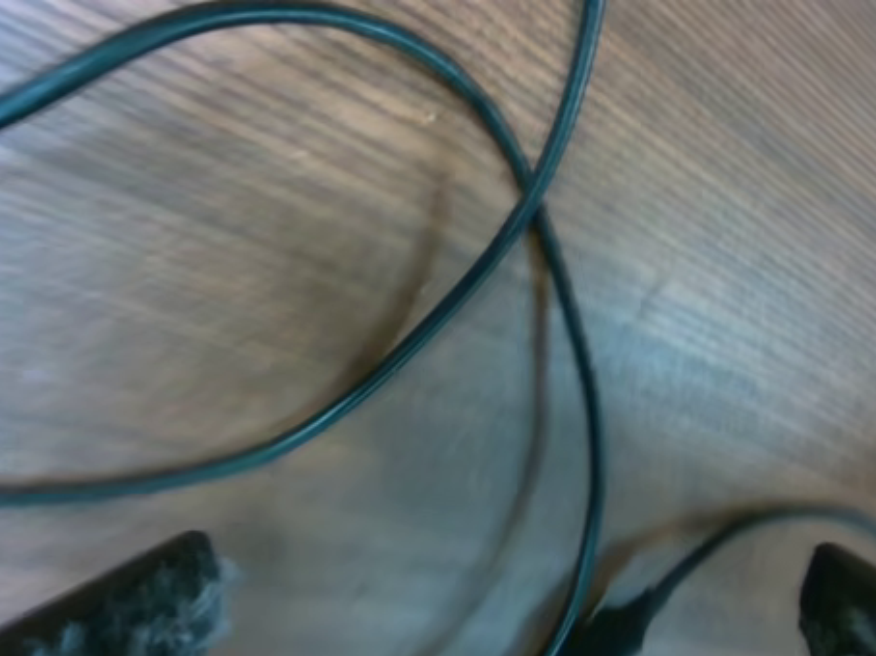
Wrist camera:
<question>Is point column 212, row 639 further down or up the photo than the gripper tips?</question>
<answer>Down.</answer>
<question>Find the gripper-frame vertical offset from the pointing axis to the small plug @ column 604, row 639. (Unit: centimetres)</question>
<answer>Down 7.4 cm.</answer>
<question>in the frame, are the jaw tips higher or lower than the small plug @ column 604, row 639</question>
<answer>Higher.</answer>
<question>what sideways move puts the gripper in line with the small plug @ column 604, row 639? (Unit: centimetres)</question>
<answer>Right 2.5 cm.</answer>
